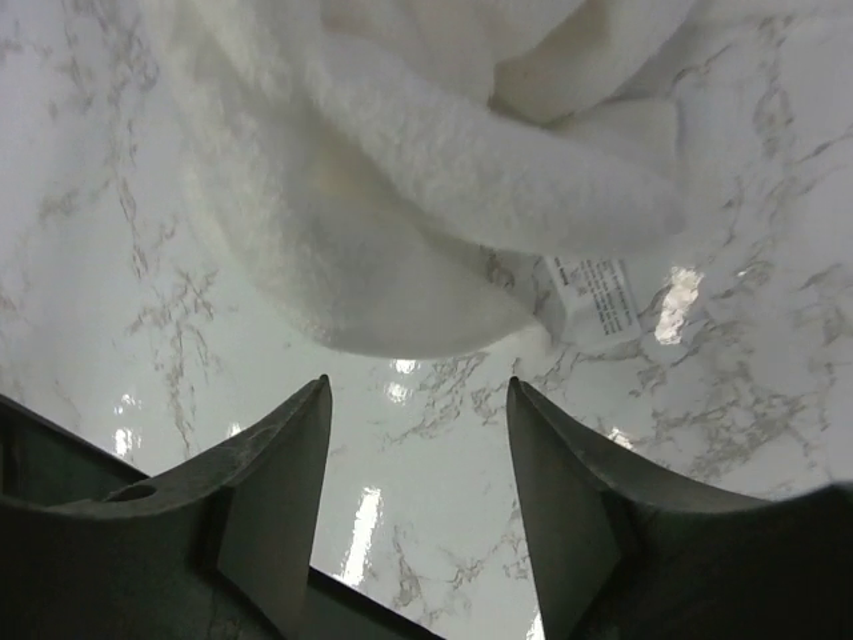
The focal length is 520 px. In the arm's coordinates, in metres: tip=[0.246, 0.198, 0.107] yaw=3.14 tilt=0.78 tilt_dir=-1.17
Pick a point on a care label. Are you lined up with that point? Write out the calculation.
Care label: at (603, 320)
Going straight down, the gripper lands at: (485, 342)
Gap right in the picture ≈ 0.046 m
Gap up in the picture ≈ 0.009 m
Picture right, in the arm's axes = (cos(yaw), sin(yaw)) = (cos(3.14), sin(3.14)) = (-1.000, 0.002)
Picture up, in the arm's axes = (-sin(yaw), cos(yaw)) = (-0.002, -1.000)
Move = gap right * picture right + gap up * picture up = 0.046 * (-1.000, 0.002) + 0.009 * (-0.002, -1.000) = (-0.046, -0.009) m
Target = tip + move = (0.246, 0.198) + (-0.046, -0.009) = (0.200, 0.189) m
Length of the move = sqrt((-0.046)^2 + (-0.009)^2) = 0.047 m
Lined up (within 0.02 m)? 0.047 >= 0.02, so no
